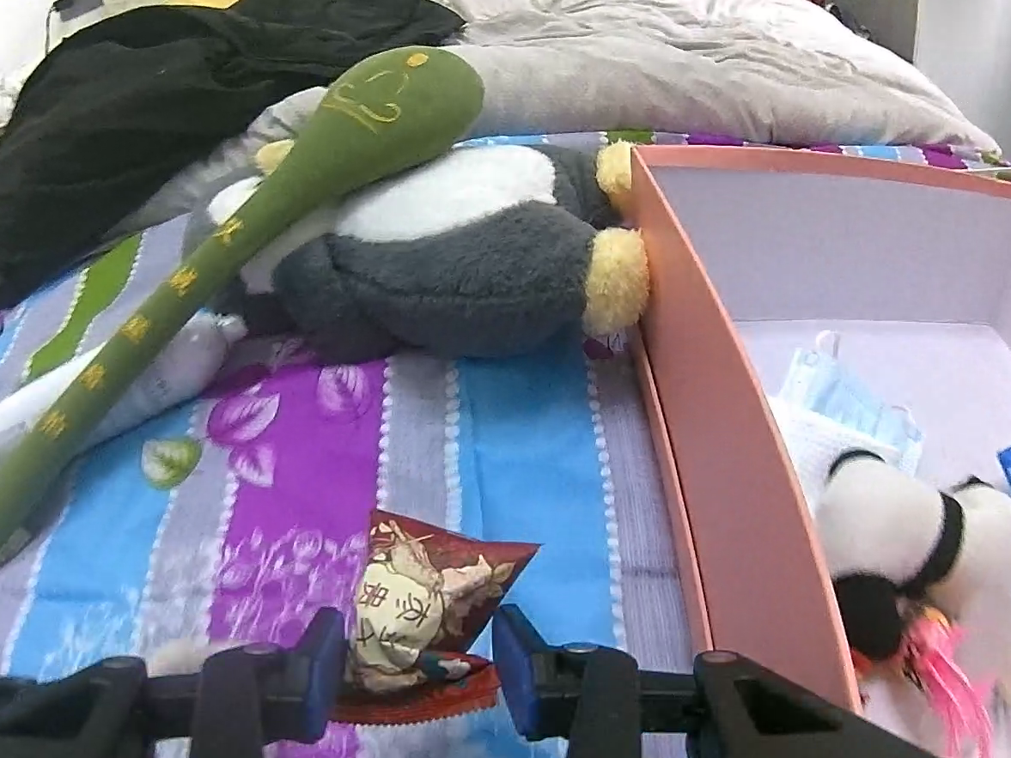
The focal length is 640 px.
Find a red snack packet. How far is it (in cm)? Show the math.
Pixel: (435, 587)
Endpoints: (411, 721), (454, 533)
Size in pixels = sqrt((454 - 411)**2 + (721 - 533)**2) = 193 px
Physical size ~ 4.9 cm
Distance = focal length * physical size / size in pixels = 640 * 4.9 / 193 = 16.2 cm
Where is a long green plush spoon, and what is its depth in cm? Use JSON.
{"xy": [401, 106], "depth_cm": 31.7}
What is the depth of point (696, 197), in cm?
30.5
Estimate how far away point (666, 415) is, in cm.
27.9
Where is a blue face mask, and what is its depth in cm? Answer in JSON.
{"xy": [821, 385], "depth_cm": 27.6}
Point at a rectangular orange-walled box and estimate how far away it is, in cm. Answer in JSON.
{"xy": [945, 284], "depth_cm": 30.5}
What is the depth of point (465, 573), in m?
0.156
